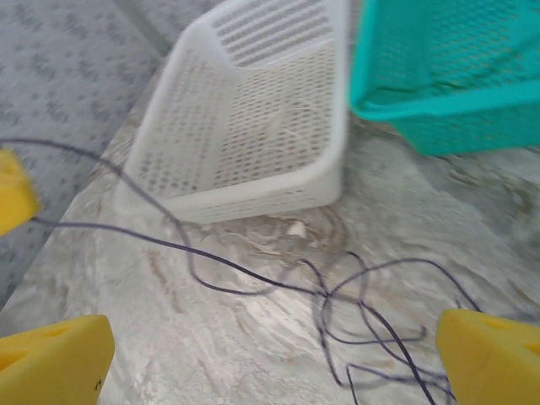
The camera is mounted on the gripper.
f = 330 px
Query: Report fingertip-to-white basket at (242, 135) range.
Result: 39.9 cm
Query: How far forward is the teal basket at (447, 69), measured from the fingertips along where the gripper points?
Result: 30.7 cm
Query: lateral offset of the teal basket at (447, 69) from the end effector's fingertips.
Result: Right by 18.9 cm
